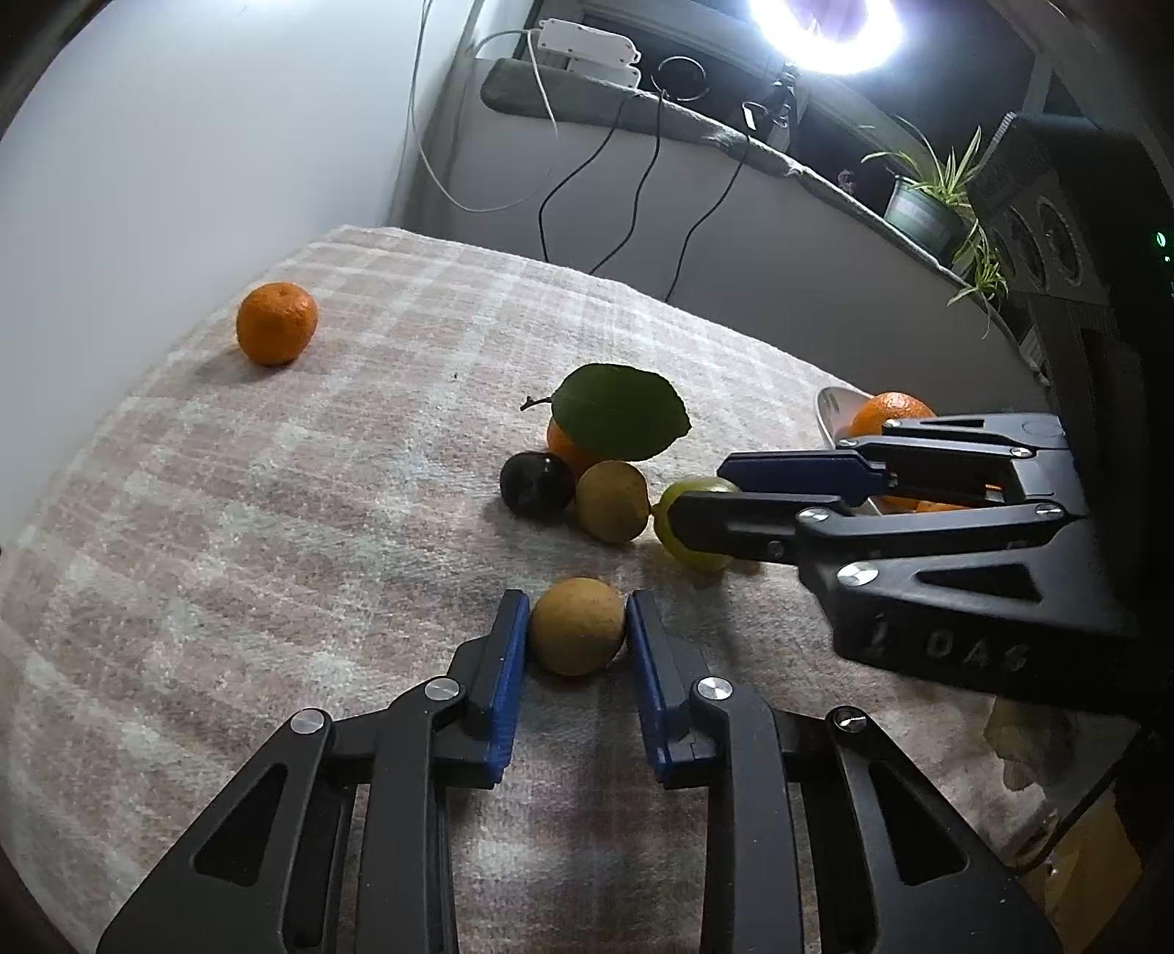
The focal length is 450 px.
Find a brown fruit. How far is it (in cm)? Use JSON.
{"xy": [577, 621], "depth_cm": 10.8}
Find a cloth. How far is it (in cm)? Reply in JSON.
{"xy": [258, 544], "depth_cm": 10.8}
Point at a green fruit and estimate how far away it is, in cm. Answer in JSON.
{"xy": [662, 528], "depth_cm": 14.8}
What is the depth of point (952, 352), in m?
0.608
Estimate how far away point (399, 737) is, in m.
0.063
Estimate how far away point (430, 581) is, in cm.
12.2
